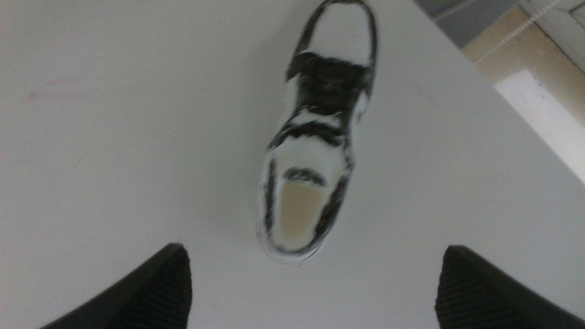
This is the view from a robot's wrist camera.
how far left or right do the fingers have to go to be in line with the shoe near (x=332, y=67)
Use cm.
right by 1.6 centimetres

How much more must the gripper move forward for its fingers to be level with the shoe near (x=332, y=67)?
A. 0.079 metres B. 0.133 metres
B

